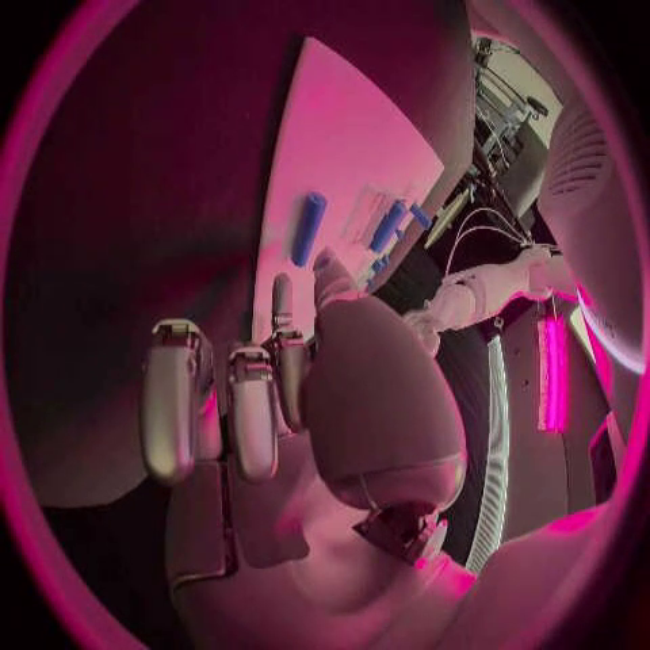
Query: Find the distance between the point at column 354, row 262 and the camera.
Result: 0.279 metres or so.
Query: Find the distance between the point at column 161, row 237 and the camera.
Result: 0.068 metres or so.
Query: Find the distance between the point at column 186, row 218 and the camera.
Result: 0.072 metres or so.
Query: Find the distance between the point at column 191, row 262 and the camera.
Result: 0.092 metres or so.
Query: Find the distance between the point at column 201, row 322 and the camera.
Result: 0.132 metres or so.
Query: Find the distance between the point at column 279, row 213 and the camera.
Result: 0.113 metres or so.
